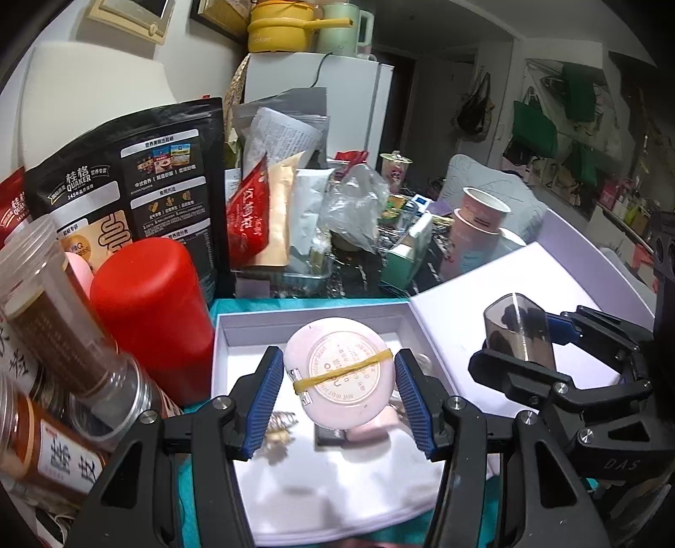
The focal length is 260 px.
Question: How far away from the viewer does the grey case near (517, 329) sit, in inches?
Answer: Approx. 4.2in.

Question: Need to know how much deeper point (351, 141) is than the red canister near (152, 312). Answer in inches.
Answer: Approx. 27.2in.

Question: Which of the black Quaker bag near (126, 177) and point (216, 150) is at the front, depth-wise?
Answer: The black Quaker bag near (126, 177).

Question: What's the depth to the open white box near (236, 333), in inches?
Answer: Approx. 10.7in.

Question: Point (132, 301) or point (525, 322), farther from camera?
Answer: Point (132, 301).

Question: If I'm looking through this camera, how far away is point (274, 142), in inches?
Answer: Approx. 15.8in.

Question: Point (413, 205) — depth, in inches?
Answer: Approx. 21.6in.

